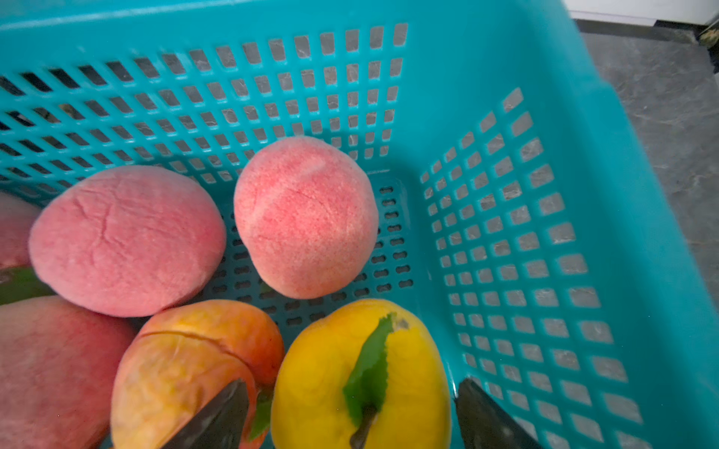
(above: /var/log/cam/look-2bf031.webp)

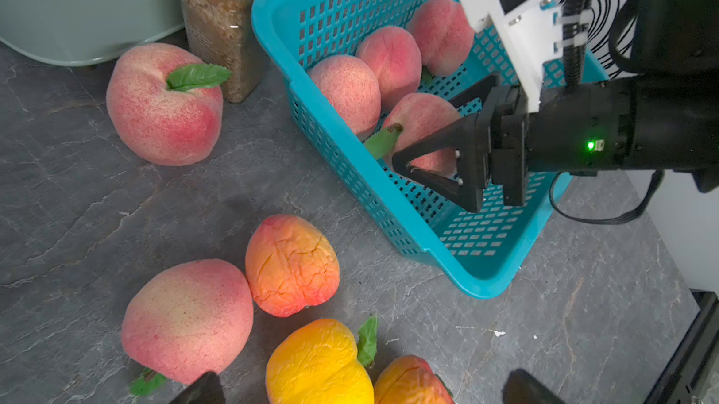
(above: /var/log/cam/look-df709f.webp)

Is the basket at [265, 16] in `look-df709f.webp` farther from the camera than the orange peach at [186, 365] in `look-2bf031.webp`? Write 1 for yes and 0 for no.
1
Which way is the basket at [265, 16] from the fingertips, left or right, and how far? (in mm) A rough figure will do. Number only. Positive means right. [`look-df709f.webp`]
-65
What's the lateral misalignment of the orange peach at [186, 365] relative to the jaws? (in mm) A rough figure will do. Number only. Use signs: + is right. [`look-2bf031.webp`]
-65
